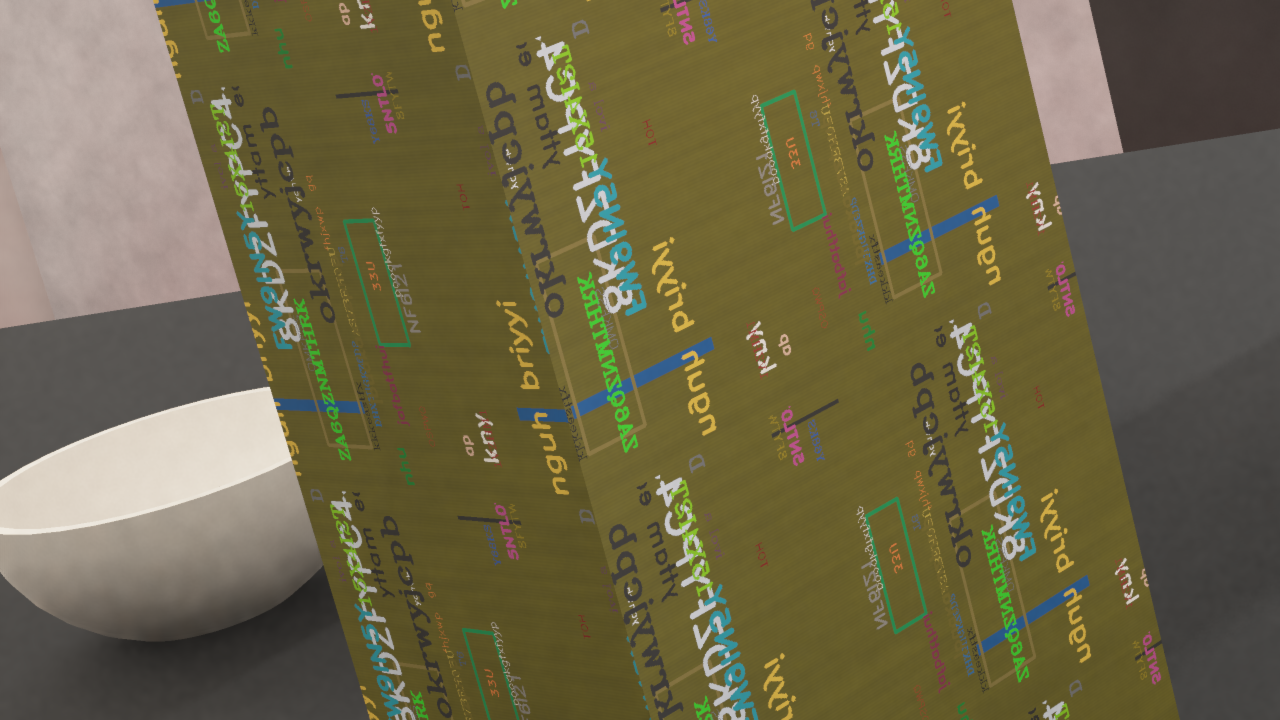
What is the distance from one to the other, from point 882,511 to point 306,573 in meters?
0.274

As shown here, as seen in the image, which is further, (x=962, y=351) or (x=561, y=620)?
(x=962, y=351)

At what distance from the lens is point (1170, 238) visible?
2.577ft

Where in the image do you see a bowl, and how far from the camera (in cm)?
(167, 547), 64.4 cm

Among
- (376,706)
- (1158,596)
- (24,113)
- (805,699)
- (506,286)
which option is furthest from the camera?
(24,113)

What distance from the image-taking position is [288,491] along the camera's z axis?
2.141 ft

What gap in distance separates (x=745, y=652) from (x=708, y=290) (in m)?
0.048

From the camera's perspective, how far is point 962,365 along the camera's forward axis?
1.416 feet

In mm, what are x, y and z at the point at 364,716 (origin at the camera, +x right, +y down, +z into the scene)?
(-53, 68, 596)

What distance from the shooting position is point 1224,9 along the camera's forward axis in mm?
1674

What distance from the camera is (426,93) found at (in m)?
0.381

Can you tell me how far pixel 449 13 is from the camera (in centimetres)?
37.2

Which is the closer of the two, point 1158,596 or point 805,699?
point 805,699

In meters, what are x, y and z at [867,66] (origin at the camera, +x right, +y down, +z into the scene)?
(0.031, -0.040, 0.418)

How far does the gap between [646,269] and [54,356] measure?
2.136 feet

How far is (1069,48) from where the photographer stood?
332.1 centimetres

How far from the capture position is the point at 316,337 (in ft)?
1.371

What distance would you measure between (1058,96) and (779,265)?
2983 millimetres
